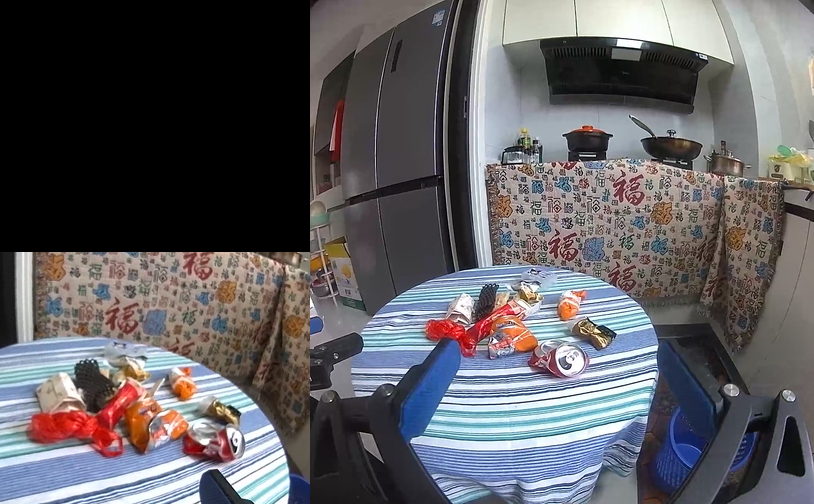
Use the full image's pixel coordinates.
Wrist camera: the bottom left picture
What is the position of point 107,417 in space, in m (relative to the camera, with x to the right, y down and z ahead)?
(-0.063, 0.054, 0.346)

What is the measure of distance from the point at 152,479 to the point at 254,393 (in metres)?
0.94

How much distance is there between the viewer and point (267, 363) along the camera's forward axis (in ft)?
3.47

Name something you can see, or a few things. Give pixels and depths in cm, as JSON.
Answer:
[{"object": "crushed red can", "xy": [216, 441], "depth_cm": 34.7}, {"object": "red plastic bag", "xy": [66, 428], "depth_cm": 31.2}, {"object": "patterned cloth", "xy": [155, 295], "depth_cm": 85.3}, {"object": "orange wrapper", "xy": [152, 428], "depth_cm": 33.0}, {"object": "small orange packet", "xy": [182, 384], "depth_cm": 48.0}, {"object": "paper cup", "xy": [58, 394], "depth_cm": 37.8}]

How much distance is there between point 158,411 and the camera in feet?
1.20

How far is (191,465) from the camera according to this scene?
34.6cm

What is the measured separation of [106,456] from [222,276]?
80.9 cm

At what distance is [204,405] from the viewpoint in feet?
1.49

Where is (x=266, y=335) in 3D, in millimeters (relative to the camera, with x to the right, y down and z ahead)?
(513, -190, 1092)

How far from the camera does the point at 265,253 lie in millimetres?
1105

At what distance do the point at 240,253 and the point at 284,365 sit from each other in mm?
467

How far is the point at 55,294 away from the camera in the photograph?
0.75 m

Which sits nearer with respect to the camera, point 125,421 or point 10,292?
point 125,421

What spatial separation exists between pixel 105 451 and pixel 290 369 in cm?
89.6

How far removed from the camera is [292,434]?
990mm

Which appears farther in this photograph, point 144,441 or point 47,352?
point 47,352

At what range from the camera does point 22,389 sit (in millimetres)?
420

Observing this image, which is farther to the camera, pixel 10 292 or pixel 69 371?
pixel 10 292
